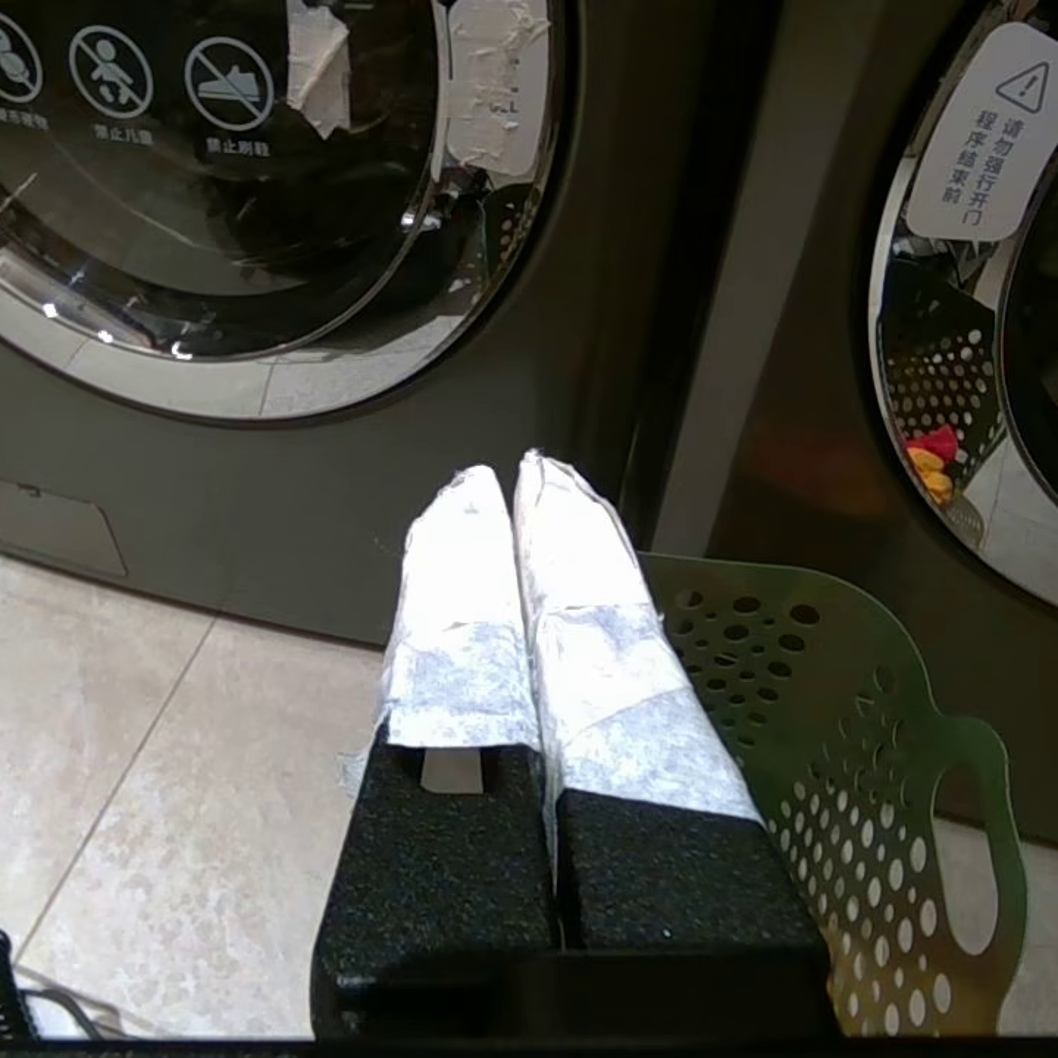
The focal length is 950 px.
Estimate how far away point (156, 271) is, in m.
0.69
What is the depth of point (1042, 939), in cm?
76.2
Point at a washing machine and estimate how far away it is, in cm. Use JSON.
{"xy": [1024, 423], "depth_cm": 53.1}
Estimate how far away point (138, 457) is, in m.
0.84
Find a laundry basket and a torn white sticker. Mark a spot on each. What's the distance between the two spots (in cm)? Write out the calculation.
Laundry basket: at (797, 651), depth ≈ 67.8 cm
Torn white sticker: at (1024, 85), depth ≈ 41.9 cm
Gap in the image plane ≈ 28.7 cm
Depth gap = 67.8 − 41.9 = 25.9 cm
Total distance = √(gap in the image plane² + depth gap²) = √(28.7² + 25.9²) = 38.7 cm
